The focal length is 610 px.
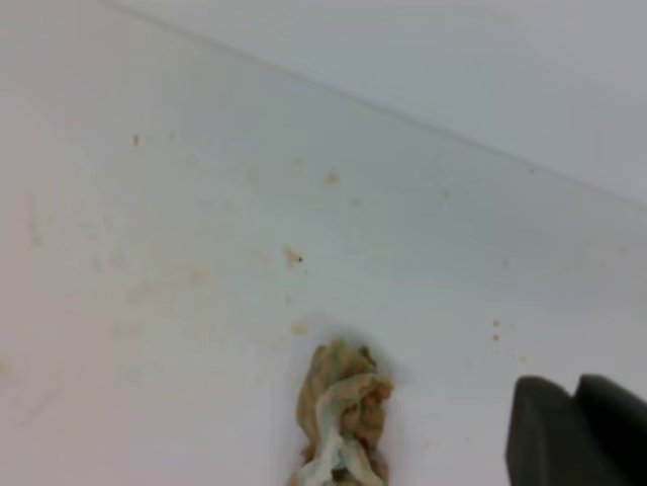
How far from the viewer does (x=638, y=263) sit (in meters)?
0.510

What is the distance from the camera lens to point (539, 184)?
539mm

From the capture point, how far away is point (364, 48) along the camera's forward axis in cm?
50.6

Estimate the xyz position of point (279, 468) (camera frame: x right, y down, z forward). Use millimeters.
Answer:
(-21, 134, 400)

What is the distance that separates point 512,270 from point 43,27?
1.514 ft

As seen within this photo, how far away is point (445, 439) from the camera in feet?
1.406

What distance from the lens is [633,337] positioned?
47.6 cm

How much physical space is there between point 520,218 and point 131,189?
12.67 inches

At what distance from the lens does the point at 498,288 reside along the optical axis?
1.613 ft

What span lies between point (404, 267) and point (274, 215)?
11.3 centimetres

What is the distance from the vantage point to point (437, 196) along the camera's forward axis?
0.532 meters

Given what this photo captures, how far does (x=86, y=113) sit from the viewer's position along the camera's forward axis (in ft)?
1.690

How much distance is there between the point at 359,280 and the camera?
0.480 m

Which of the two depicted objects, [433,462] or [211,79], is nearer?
[433,462]

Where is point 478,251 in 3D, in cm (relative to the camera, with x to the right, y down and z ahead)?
(13.7, -0.8, 50.7)

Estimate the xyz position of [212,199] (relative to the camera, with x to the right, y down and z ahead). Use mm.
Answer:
(-80, -49, 490)

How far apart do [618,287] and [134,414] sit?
382 millimetres

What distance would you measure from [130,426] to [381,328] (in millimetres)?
190

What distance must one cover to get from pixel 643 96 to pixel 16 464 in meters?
0.490
